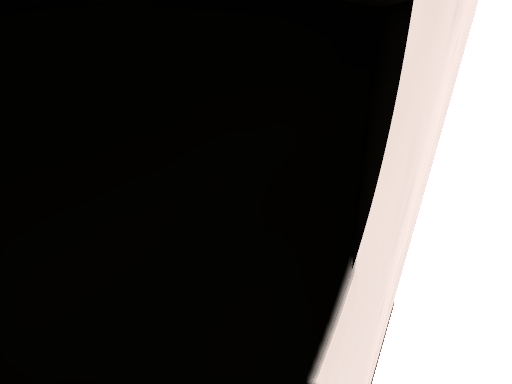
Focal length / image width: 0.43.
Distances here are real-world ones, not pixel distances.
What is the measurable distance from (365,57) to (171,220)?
0.459 m

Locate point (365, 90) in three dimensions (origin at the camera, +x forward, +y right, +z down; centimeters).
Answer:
(47.3, 22.5, -20.9)

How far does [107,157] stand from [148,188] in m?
0.031

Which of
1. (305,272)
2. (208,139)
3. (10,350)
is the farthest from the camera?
(305,272)

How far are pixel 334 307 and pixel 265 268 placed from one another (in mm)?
545

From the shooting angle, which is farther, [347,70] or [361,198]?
[361,198]

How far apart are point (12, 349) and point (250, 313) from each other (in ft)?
0.757

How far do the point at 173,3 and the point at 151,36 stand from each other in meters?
0.026

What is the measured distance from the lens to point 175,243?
178 millimetres

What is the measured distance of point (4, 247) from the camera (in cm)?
10.3

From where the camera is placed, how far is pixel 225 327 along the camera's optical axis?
259 mm

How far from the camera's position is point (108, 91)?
121 mm

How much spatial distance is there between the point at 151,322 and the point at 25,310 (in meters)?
0.082

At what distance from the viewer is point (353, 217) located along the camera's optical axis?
0.648 meters

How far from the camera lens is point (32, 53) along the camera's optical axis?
9.7cm

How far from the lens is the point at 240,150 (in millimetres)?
213

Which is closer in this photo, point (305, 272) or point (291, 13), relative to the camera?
point (291, 13)

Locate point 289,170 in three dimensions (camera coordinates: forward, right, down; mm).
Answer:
(295, 43, -28)

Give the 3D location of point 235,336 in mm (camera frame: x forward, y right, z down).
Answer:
(281, -25, 177)

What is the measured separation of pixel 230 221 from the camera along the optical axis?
0.225 meters

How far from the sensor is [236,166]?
214 millimetres

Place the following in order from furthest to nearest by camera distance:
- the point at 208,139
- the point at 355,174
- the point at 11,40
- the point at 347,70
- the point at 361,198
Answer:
the point at 361,198
the point at 355,174
the point at 347,70
the point at 208,139
the point at 11,40

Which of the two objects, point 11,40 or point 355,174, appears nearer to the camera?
point 11,40
